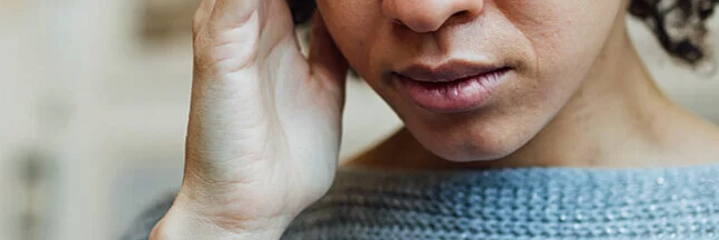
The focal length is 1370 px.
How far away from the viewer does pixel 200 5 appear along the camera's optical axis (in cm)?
83

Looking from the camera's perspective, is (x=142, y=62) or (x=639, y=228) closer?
(x=639, y=228)

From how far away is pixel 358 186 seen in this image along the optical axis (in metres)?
0.99

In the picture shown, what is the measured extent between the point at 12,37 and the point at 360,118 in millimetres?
916

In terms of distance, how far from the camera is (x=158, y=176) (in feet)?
8.56

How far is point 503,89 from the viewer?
0.78 metres

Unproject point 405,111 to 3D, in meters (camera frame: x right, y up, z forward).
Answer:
(0.03, 0.00, 0.81)

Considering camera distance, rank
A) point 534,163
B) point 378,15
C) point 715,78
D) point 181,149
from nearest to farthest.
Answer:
point 378,15 → point 534,163 → point 715,78 → point 181,149

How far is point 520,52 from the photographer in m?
0.77

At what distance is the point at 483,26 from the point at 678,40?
0.36 meters

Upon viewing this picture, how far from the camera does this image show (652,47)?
124cm

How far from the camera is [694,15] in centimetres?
105

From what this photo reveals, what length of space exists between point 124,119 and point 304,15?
1660mm

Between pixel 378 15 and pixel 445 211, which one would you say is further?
pixel 445 211

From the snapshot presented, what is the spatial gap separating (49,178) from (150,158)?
0.24 meters

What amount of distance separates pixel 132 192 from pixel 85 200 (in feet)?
0.35

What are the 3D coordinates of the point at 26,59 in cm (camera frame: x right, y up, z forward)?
(-67, 12, 277)

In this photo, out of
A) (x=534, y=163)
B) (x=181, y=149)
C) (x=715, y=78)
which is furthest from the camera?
(x=181, y=149)

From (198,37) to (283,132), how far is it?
0.32 feet

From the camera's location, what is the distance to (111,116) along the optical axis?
106 inches

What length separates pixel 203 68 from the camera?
822mm

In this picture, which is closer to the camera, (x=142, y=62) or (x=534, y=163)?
(x=534, y=163)

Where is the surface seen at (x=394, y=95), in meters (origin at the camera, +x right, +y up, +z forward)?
(0.02, 0.01, 0.81)
